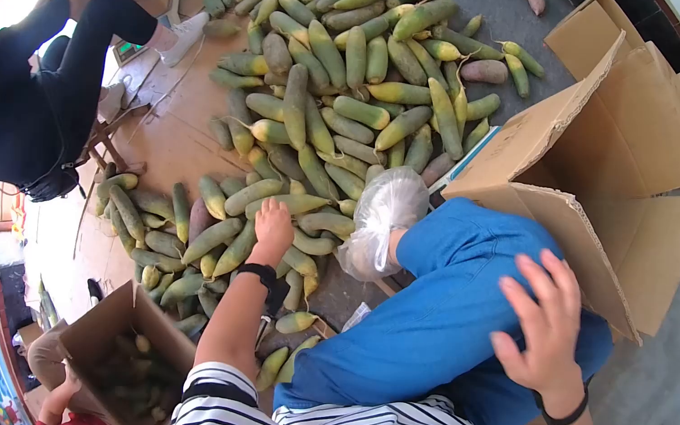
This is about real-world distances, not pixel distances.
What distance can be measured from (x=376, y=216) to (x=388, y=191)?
0.198ft

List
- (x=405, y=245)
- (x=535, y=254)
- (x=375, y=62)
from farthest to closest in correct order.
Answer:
(x=375, y=62) → (x=405, y=245) → (x=535, y=254)

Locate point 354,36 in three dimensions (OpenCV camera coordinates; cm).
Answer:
(2.7, -44.1, 60.0)

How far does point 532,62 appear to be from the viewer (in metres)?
0.658

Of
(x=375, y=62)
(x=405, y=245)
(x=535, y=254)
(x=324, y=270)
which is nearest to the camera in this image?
(x=535, y=254)

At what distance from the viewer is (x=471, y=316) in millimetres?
240

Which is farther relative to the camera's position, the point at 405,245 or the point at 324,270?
the point at 324,270

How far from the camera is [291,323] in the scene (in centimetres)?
74.2

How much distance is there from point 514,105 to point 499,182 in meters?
0.549

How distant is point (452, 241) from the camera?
12.28 inches

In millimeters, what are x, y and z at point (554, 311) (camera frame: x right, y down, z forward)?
(188, 89, 182)

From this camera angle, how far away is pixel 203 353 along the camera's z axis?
27.1 cm

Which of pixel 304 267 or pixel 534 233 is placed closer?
pixel 534 233

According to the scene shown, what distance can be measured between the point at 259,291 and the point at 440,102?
23.37 inches

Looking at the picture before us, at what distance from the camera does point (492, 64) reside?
649 millimetres

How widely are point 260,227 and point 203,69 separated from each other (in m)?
0.656

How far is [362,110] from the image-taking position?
0.653m

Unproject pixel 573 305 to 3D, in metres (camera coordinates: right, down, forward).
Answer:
(0.214, 0.088, 0.180)

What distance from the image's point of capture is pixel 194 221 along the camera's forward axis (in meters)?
0.719

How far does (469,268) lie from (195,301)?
2.691 ft

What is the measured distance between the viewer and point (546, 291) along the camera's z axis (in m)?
0.190

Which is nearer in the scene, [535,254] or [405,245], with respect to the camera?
[535,254]

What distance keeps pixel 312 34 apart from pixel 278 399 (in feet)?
2.575
